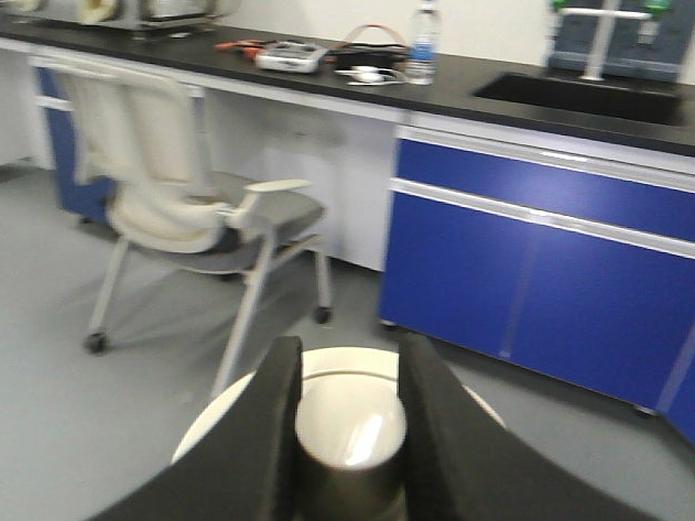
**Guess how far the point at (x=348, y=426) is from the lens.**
0.3 feet

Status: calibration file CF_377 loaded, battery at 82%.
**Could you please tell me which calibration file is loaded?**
The loaded calibration file is CF_377.

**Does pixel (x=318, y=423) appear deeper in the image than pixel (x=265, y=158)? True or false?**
false

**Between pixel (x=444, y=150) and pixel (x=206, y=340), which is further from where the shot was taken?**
pixel (x=206, y=340)

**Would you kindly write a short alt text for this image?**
View past a dark gripper towards a room with a light-coloured chair and a long counter.

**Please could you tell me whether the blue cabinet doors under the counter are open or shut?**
They are shut.

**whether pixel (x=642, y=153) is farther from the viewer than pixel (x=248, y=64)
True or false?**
false

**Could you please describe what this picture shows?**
A gripper with dark fingers and a rounded white shape between them is in the foreground, with a wheeled office chair, a dark countertop and blue cabinets in the room behind it.

